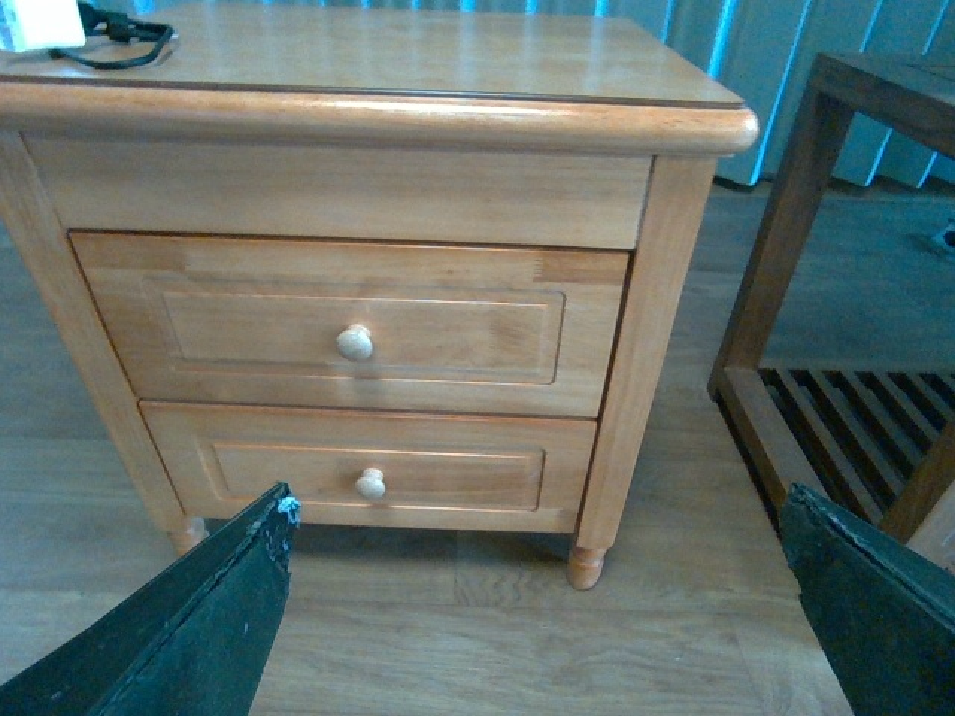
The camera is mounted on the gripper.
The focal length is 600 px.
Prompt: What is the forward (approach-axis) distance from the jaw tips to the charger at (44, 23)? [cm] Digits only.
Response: 33

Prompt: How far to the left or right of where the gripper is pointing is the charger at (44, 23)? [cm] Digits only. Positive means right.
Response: -27

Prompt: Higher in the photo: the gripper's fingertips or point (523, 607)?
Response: the gripper's fingertips

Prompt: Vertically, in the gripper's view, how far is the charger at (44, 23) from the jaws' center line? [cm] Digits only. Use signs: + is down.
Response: -7

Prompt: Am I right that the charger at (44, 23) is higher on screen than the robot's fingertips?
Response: yes

